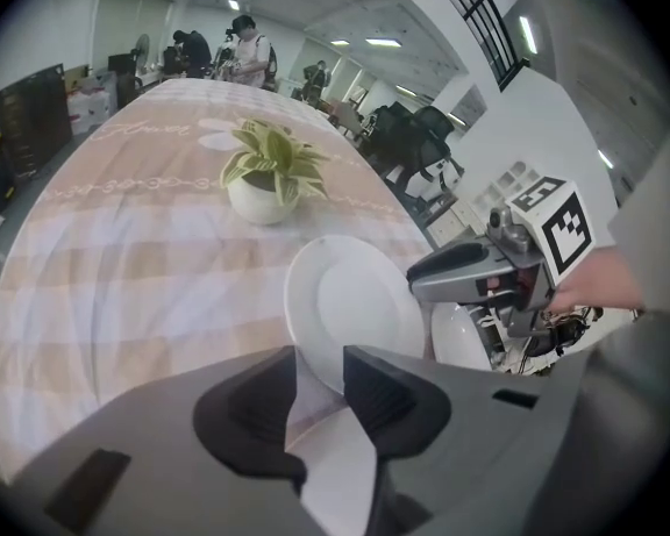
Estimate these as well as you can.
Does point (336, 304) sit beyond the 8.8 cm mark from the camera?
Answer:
yes
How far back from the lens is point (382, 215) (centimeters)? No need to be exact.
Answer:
roughly 29 cm
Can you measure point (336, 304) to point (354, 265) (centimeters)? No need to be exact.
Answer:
roughly 5 cm
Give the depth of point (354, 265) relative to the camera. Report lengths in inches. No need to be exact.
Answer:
roughly 7 in
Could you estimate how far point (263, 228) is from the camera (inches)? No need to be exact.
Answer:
roughly 6 in
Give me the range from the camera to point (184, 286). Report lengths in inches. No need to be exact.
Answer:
roughly 4 in
